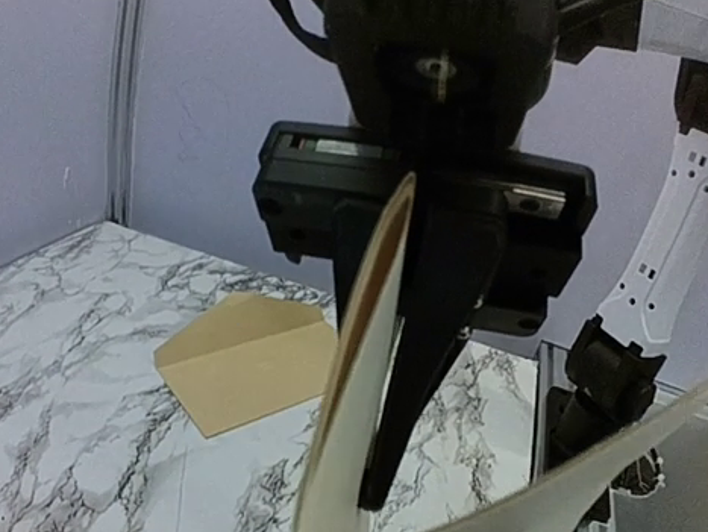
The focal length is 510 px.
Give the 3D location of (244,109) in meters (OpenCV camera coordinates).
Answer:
(-0.159, -0.229, 0.718)

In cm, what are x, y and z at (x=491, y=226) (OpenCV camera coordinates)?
(3.6, -1.0, 12.9)

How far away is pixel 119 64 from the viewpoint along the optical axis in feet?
2.416

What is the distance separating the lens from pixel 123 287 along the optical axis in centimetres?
61.1

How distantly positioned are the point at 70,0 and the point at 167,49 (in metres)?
0.177

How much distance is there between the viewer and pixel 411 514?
378 mm

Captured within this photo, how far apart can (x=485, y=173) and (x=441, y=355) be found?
5.1 cm

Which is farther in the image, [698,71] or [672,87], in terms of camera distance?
[672,87]

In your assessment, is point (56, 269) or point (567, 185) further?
point (56, 269)

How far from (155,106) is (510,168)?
0.768 m

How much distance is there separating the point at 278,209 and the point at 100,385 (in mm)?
394

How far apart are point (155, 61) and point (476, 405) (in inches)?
27.28

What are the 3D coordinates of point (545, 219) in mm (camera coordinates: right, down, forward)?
(56, -14, 143)

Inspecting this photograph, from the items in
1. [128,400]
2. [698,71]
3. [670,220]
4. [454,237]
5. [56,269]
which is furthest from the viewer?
[56,269]

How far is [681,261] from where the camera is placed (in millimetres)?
364

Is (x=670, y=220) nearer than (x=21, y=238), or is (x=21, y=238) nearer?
(x=670, y=220)

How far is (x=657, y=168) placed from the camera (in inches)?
21.80

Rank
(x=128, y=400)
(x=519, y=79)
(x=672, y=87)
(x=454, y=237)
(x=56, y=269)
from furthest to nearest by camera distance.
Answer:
(x=56, y=269) > (x=672, y=87) > (x=128, y=400) > (x=454, y=237) > (x=519, y=79)

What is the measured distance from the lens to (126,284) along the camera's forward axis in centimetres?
62.0

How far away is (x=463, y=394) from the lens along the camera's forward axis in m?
0.535

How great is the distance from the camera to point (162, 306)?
59.1 centimetres

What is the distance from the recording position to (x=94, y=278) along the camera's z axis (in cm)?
61.7

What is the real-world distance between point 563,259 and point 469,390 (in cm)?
42.9
